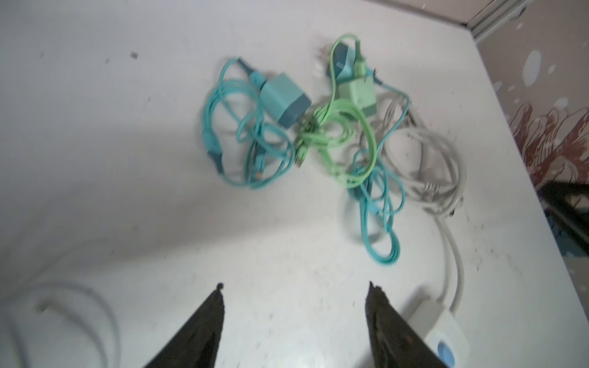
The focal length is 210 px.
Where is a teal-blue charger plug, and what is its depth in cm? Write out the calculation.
Location: (285, 101)
Opposite edges: (259, 98), (284, 73)
Apparent span = √((284 − 259)² + (98 − 73)²) = 35 px
Physical span ≈ 3.6 cm
Depth = focal length × physical span / apparent span = 210 × 3.6 / 35 = 21.6 cm
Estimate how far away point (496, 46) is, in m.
0.49
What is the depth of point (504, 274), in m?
0.31
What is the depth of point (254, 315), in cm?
18.3
